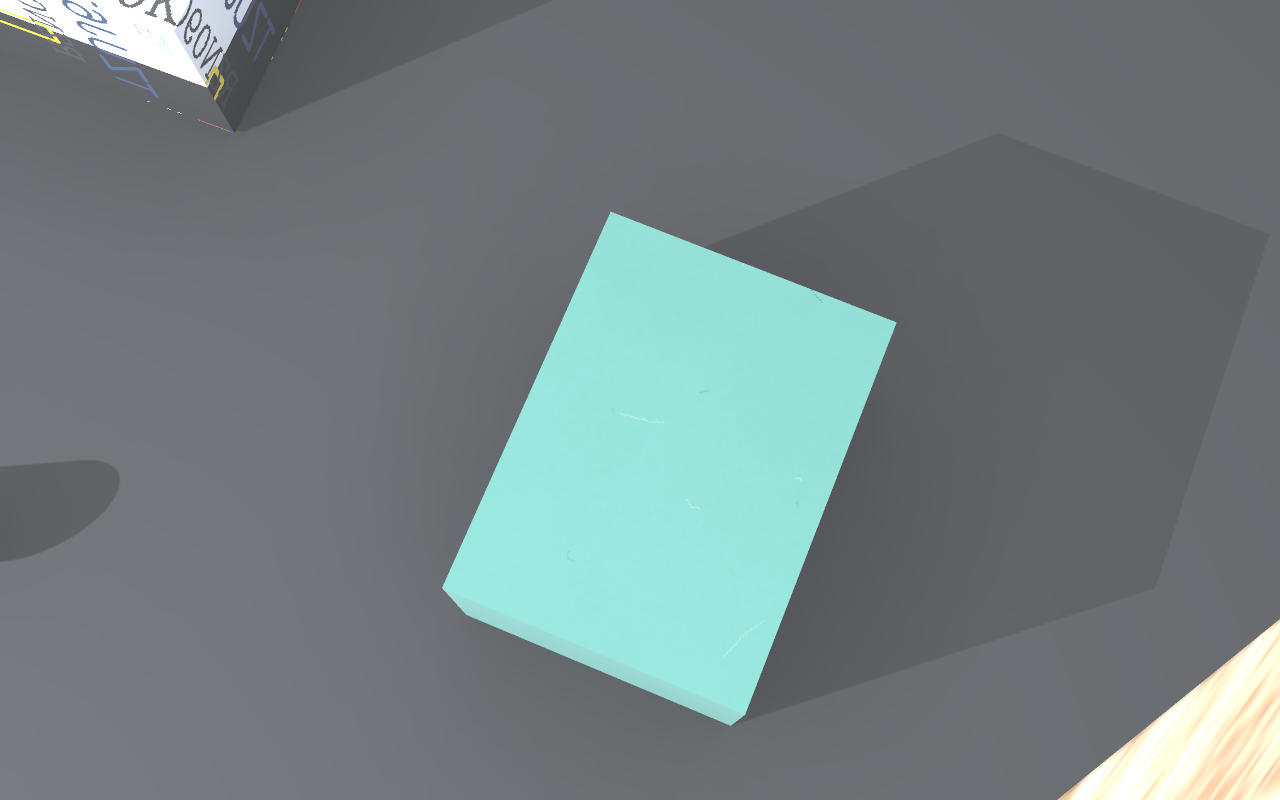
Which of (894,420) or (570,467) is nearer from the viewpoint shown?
(570,467)

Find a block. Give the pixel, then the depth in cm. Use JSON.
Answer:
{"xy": [670, 468], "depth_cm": 22.6}

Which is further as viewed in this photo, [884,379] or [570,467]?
[884,379]

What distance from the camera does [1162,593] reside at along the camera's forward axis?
10.03 inches

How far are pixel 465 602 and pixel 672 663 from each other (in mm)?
34

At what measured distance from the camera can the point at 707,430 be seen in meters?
0.228

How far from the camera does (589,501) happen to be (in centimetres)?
22.5

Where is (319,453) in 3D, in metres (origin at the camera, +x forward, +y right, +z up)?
(0.260, -0.056, -0.009)

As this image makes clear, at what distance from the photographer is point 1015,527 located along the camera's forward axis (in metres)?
0.258

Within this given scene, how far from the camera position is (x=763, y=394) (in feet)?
0.752

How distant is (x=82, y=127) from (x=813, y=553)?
155mm

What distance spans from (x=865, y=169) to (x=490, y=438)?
0.085 m

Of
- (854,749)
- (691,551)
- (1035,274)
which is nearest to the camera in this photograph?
(691,551)

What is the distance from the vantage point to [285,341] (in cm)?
26.6

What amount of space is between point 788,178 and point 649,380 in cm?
6.4

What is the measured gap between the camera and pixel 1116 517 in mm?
258

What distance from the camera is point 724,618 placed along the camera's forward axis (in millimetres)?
220

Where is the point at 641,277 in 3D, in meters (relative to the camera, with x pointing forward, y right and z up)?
(0.234, 0.000, 0.019)
